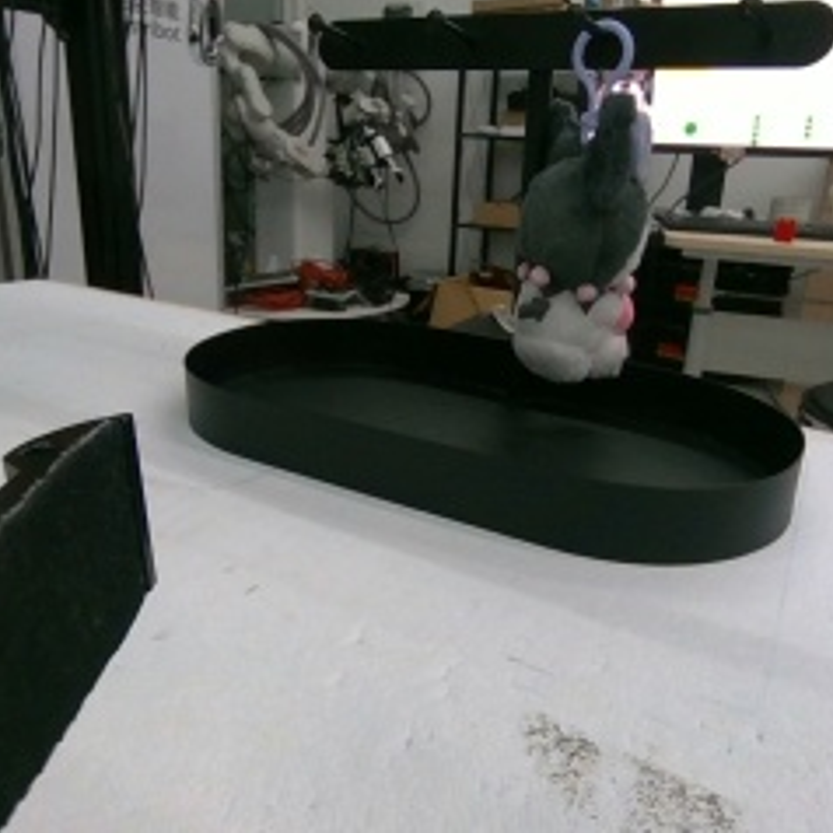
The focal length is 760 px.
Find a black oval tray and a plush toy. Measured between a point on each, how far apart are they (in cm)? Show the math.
Black oval tray: pixel (386, 404), depth ≈ 40.8 cm
Plush toy: pixel (582, 211), depth ≈ 32.9 cm
Difference in the image plane ≈ 12.1 cm
Depth difference = 40.8 − 32.9 = 7.9 cm
Straight-line distance = √(difference in the image plane² + depth difference²) = √(12.1² + 7.9²) = 14.5 cm
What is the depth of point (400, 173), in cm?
334.9
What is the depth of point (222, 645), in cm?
21.1
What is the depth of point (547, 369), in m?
0.363
